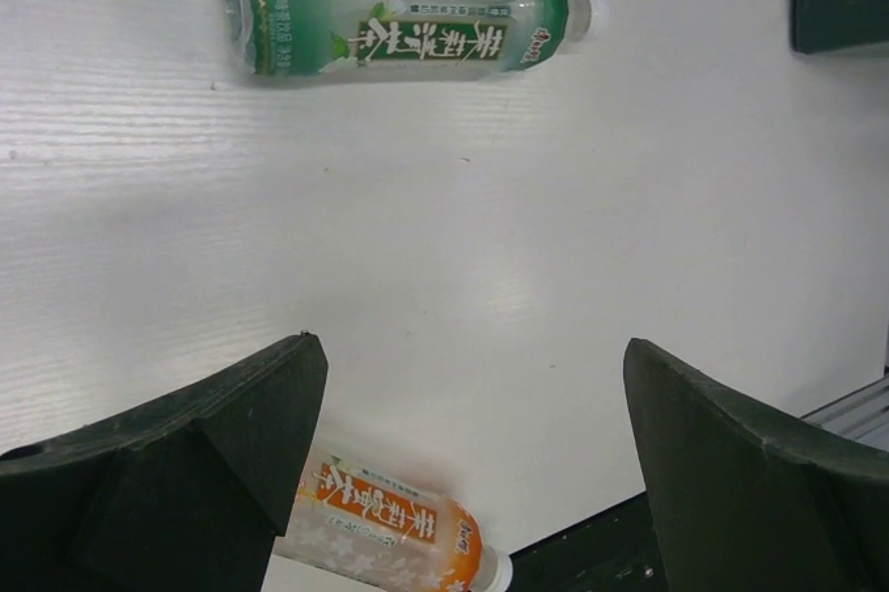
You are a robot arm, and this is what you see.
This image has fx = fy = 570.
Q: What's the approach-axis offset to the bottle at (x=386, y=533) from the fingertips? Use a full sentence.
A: The forward distance from the fingertips along the tool axis to the bottle at (x=386, y=533) is 0.8 cm.
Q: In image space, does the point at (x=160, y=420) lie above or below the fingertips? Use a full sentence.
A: In the photo, the point at (x=160, y=420) is below the fingertips.
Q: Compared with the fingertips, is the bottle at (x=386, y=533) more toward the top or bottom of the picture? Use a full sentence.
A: The bottle at (x=386, y=533) is nearer the bottom of the picture than the fingertips.
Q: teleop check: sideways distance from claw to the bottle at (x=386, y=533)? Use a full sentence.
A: With respect to the gripper tips, the lateral displacement of the bottle at (x=386, y=533) is 5.2 cm left.
